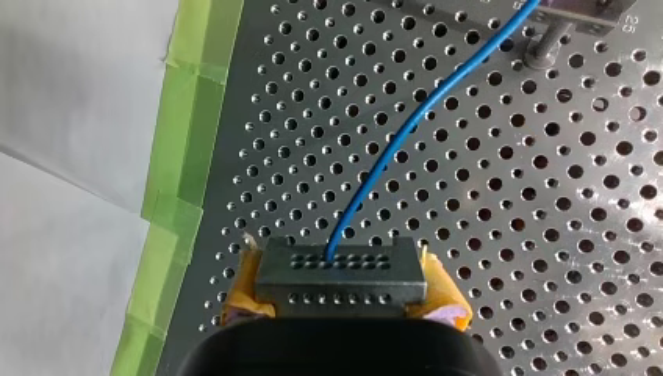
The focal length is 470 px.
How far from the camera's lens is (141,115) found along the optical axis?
36.0cm

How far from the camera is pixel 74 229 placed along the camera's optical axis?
1.308 ft

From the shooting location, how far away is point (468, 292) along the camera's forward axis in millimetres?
305

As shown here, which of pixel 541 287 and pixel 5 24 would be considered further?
pixel 5 24

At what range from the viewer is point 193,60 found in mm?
341

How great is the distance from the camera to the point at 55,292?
0.42 meters

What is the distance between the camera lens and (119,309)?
0.39 metres

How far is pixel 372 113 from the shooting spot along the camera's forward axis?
0.31 metres

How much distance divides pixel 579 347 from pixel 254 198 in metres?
0.23

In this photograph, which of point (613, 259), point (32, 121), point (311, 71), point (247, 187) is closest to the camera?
point (613, 259)

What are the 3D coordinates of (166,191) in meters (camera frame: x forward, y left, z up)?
(0.362, 0.128, 0.007)

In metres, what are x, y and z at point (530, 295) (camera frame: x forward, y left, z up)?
(0.299, -0.125, -0.059)

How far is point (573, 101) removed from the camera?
0.900 feet

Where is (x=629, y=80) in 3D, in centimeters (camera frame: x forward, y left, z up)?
(26.5, -16.6, 6.8)

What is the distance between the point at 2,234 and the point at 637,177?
1.650 feet

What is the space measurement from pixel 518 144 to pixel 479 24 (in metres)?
0.08

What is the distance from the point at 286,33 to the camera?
322mm

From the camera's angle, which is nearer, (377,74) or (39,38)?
(377,74)

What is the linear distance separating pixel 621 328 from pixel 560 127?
12.5 cm

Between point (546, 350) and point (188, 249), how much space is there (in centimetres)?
26.0

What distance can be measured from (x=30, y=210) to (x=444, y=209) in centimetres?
35.2

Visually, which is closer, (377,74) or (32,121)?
(377,74)

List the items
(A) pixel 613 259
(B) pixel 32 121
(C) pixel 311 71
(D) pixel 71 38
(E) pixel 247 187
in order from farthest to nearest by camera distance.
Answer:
(B) pixel 32 121
(D) pixel 71 38
(E) pixel 247 187
(C) pixel 311 71
(A) pixel 613 259
